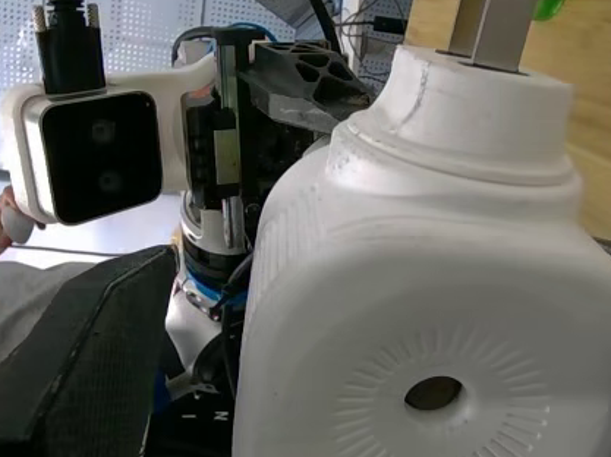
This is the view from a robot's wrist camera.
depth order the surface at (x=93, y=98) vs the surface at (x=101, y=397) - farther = The surface at (x=93, y=98).
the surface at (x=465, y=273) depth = 7 centimeters.
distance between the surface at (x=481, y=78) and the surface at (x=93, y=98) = 14 centimeters.
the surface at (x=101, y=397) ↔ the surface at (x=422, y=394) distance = 4 centimeters.
